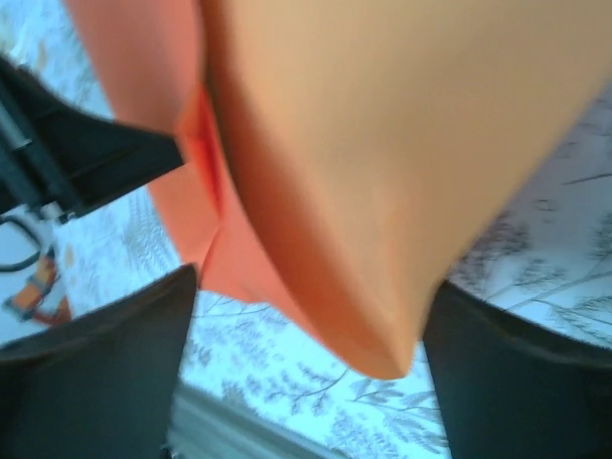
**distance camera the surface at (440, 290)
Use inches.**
The camera is 4.7 in from the surface at (440, 290).

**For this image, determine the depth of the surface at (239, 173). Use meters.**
Its depth is about 0.249 m.

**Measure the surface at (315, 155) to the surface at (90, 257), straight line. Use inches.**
That's roughly 19.2 in.

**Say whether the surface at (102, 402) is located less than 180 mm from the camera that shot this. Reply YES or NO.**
YES

